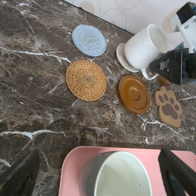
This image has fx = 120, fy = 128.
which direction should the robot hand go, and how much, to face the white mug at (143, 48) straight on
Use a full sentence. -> The sideways and vertical offset from the gripper's axis to the white mug at (143, 48) is 0.116 m right and 0.032 m up.
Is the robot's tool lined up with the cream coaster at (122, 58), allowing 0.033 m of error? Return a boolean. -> false
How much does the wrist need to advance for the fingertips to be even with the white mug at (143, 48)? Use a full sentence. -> The forward offset of the white mug at (143, 48) from the gripper's fingertips along the gripper's axis is 0.258 m.
